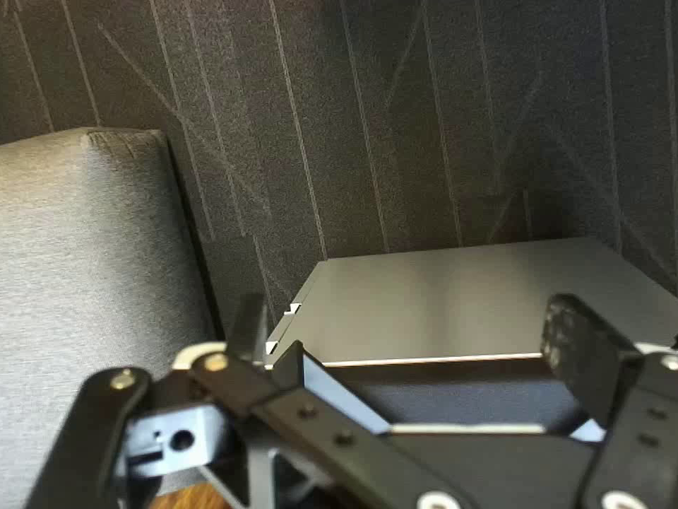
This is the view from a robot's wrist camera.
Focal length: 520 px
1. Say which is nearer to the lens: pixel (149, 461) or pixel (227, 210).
pixel (149, 461)
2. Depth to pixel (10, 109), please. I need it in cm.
approx. 63 cm
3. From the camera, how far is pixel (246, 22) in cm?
approx. 55 cm
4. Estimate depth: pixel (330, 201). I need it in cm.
approx. 59 cm
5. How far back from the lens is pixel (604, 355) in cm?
approx. 13 cm
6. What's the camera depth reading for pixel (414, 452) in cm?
approx. 9 cm
